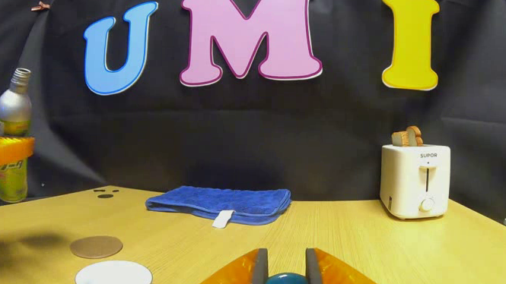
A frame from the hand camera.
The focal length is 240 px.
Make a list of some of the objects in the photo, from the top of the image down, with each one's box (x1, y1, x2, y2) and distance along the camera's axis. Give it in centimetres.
1. blue letter U: [84, 2, 158, 96]; 61.6 cm
2. white toaster: [380, 144, 450, 219]; 41.0 cm
3. blue towel: [145, 186, 291, 225]; 52.3 cm

